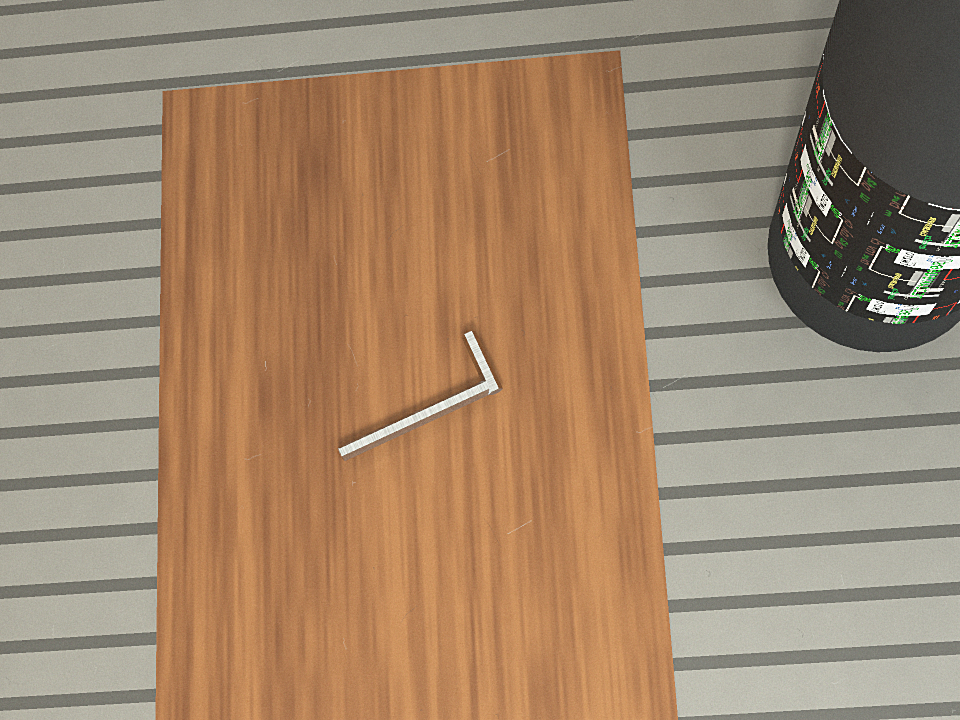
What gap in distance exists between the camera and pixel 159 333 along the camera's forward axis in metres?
0.590

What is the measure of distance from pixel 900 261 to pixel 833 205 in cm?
2.9

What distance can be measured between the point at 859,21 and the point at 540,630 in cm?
27.1

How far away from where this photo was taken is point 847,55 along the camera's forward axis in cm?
39.0

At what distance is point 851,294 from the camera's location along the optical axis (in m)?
0.508

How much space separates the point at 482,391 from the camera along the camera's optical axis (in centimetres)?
56.4

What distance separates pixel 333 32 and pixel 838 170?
0.269 m

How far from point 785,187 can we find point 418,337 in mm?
161

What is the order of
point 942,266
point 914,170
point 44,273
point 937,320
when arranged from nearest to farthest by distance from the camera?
1. point 914,170
2. point 942,266
3. point 937,320
4. point 44,273

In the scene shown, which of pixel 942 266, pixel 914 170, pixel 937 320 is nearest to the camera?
pixel 914 170

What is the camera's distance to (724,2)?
607 mm

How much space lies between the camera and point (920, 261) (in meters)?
0.457

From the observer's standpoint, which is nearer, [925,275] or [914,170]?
[914,170]

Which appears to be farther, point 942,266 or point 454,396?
point 454,396

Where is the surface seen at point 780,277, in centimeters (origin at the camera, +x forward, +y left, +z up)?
(55.9, -12.0, 3.3)

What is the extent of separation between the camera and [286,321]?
1.922ft

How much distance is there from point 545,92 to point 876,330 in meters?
0.176

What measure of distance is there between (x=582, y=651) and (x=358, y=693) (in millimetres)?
88

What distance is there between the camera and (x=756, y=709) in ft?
1.734

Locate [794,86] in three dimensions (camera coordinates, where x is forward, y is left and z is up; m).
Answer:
(0.594, -0.134, 0.116)

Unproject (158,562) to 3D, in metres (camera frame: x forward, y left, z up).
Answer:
(0.564, 0.130, -0.082)

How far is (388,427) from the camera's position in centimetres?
56.4
